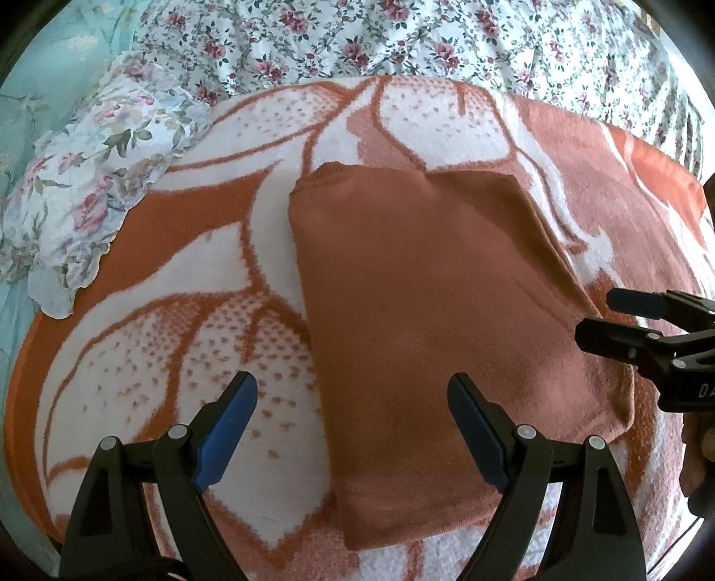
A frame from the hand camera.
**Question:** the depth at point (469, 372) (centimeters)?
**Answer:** From the viewpoint of this photo, point (469, 372) is 15 cm away.

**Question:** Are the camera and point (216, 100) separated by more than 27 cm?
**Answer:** yes

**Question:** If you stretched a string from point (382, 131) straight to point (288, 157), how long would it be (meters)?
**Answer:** The Euclidean distance from point (382, 131) to point (288, 157) measures 0.13 m.

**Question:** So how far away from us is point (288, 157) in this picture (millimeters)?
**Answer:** The distance from the camera to point (288, 157) is 316 mm.

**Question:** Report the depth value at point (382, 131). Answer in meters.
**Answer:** The depth of point (382, 131) is 0.32 m.

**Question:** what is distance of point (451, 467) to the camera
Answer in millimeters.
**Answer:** The estimated depth of point (451, 467) from the camera is 127 mm.

